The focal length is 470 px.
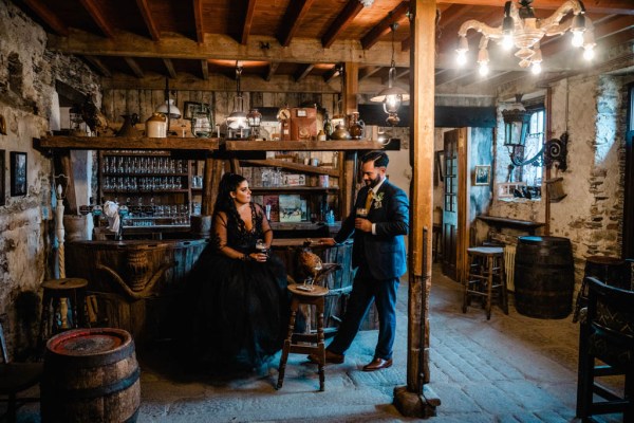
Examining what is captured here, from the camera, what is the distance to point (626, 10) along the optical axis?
13.7 feet

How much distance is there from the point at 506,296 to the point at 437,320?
3.32 ft

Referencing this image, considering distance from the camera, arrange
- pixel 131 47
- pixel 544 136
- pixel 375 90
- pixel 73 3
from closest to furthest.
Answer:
pixel 73 3 < pixel 131 47 < pixel 544 136 < pixel 375 90

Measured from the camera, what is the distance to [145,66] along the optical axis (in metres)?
7.23

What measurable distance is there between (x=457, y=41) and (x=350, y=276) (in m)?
3.05

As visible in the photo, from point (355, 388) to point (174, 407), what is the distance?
137cm

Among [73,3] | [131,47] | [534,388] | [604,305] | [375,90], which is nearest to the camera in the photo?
[604,305]

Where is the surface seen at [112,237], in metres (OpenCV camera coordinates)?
(-2.85, 0.36, 6.62)

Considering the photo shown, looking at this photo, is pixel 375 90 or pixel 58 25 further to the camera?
pixel 375 90

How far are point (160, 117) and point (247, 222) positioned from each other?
5.52 ft

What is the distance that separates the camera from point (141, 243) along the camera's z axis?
4.61 meters

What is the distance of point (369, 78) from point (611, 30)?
381 centimetres

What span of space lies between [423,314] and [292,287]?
1067mm

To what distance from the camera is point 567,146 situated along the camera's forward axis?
618 cm

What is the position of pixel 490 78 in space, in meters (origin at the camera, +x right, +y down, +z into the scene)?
(2.86, -2.18, 7.79)

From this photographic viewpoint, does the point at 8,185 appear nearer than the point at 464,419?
No

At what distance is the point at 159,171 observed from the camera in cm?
771

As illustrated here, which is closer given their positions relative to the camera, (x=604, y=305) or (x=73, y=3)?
(x=604, y=305)

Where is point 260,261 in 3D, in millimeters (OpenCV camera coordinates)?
(-472, 419, 3953)

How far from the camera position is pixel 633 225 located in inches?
214

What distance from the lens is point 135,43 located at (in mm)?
5527

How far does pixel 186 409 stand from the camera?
11.1ft

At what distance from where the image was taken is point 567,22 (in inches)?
142
